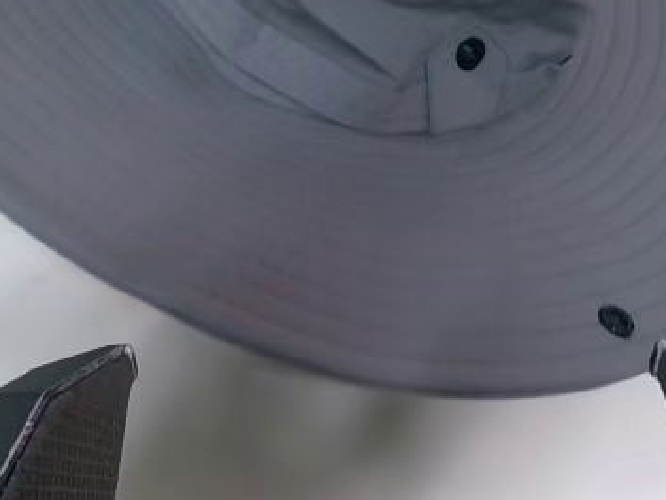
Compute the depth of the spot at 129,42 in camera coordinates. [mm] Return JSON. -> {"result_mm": 173}
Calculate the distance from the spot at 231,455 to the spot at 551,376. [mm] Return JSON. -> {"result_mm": 71}
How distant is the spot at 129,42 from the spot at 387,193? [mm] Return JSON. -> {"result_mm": 69}
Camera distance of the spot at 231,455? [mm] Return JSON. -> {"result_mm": 156}
